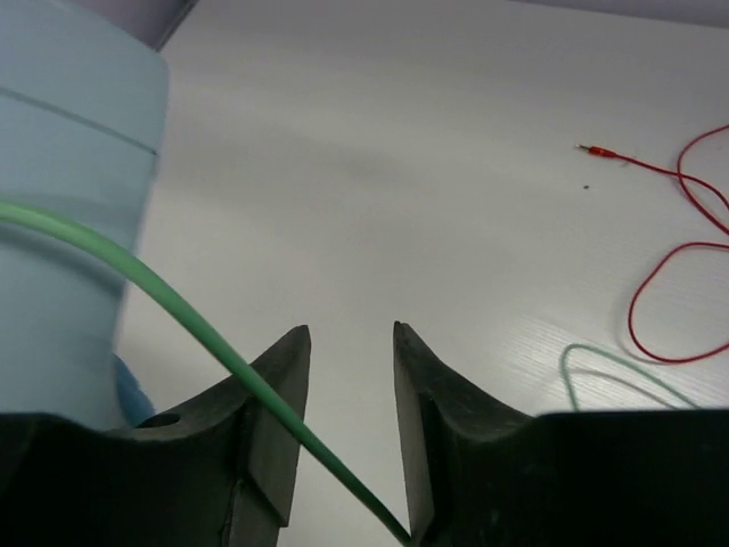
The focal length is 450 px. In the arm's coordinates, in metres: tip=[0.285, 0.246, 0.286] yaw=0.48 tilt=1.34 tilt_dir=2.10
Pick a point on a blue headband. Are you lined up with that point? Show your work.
Blue headband: at (70, 205)
Where the gripper would land if lowered straight down: (434, 434)
Gap right in the image ≈ -0.025 m
Gap up in the image ≈ -0.005 m (measured parallel to the ground, though from here the point appears above the landing spot)
Image right, in the arm's axes = (cos(yaw), sin(yaw)) = (cos(0.48), sin(0.48)) = (0.887, 0.462)
Image up, in the arm's axes = (-sin(yaw), cos(yaw)) = (-0.462, 0.887)
Move = gap right × image right + gap up × image up = -0.025 × (0.887, 0.462) + (-0.005) × (-0.462, 0.887) = (-0.020, -0.016) m
New position = tip + move = (0.285, 0.246) + (-0.020, -0.016) = (0.265, 0.230) m
Length of the move = √((-0.020)² + (-0.016)²) = 0.026 m
Lined up (within 0.02 m)? 0.026 ≥ 0.02, so no
